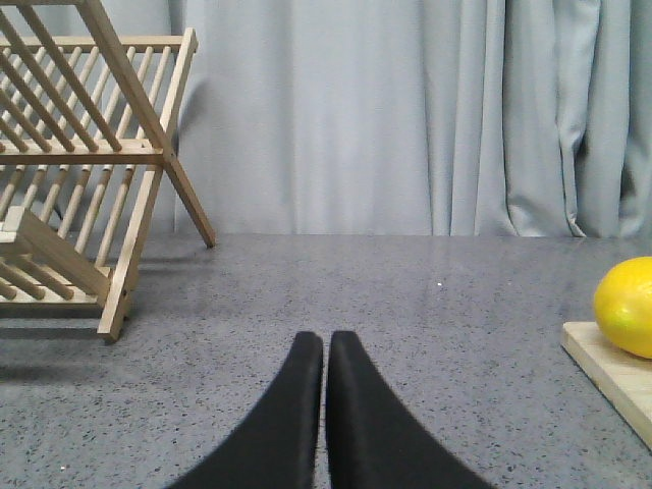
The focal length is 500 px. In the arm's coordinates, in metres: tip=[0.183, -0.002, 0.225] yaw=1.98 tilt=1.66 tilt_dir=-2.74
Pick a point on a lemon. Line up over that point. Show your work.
Lemon: pixel (630, 307)
Going straight down, the gripper lands: below the picture
Gap right in the picture ≈ 0.189 m
Gap up in the picture ≈ 0.181 m
Picture right, in the arm's axes = (cos(yaw), sin(yaw)) = (cos(1.98), sin(1.98)) = (-0.398, 0.917)
Picture up, in the arm's axes = (-sin(yaw), cos(yaw)) = (-0.917, -0.398)
Move = gap right × picture right + gap up × picture up = 0.189 × (-0.398, 0.917) + 0.181 × (-0.917, -0.398) = (-0.241, 0.101) m
Goal = tip + move = (0.183, -0.002) + (-0.241, 0.101) = (-0.058, 0.099) m
Distance to move = √((-0.241)² + 0.101²) = 0.261 m
Lined up already (within 0.02 m)? 0.261 ≥ 0.02, so no
